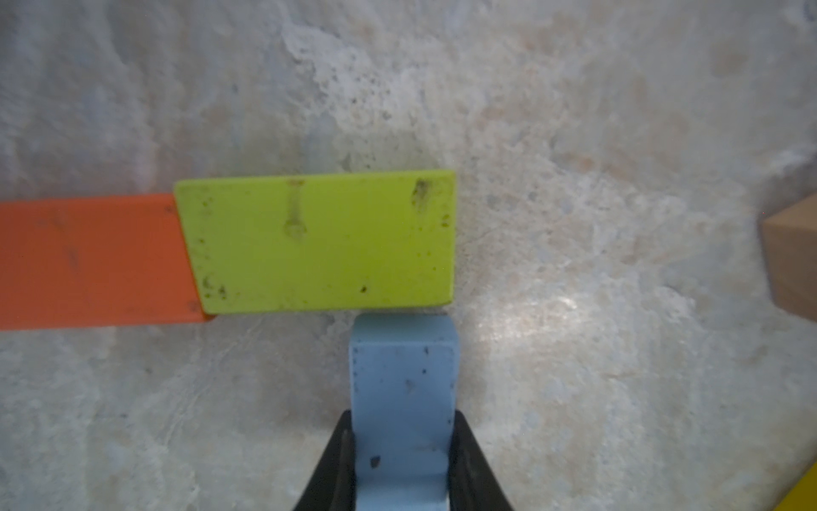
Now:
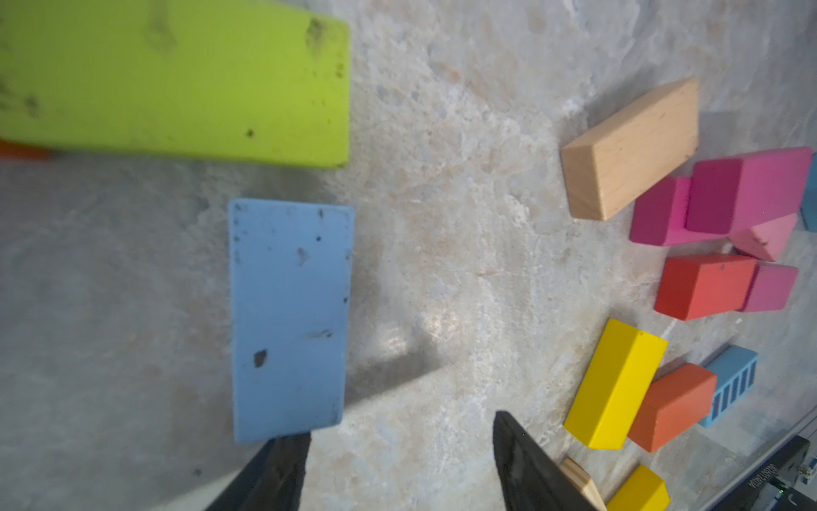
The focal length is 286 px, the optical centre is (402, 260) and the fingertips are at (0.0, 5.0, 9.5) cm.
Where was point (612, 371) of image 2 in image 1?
out of view
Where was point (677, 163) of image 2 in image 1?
out of view
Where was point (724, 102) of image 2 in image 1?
out of view
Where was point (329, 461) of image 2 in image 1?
out of view
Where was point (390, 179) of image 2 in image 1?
[500, 284]
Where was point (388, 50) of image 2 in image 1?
[500, 157]
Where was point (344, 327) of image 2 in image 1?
[447, 443]
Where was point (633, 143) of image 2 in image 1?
out of view
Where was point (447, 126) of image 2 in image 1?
[573, 221]
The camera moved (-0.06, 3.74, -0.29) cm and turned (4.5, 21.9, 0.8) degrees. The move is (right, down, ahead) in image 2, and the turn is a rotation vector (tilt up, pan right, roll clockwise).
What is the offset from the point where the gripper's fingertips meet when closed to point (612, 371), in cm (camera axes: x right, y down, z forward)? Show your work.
Same point in image 1: out of view, so can't triangulate
Depth ≈ 14.0 cm
Right of the camera ≈ 10.3 cm
Down from the camera ≈ 5.1 cm
From the fingertips = (right, down, depth) - fingertips = (10.3, 5.1, 14.0) - (0.0, 5.0, 9.5) = (10.3, 0.1, 4.5) cm
If I closed now, would that point be between the fingertips? no
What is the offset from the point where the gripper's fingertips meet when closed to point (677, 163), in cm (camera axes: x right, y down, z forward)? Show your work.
Same point in image 1: out of view, so can't triangulate
Depth ≈ 11.9 cm
Right of the camera ≈ 11.5 cm
Down from the camera ≈ -3.8 cm
From the fingertips = (right, down, depth) - fingertips = (11.5, -3.8, 11.9) - (0.0, 5.0, 9.5) = (11.5, -8.8, 2.4) cm
If I closed now, would that point be between the fingertips? no
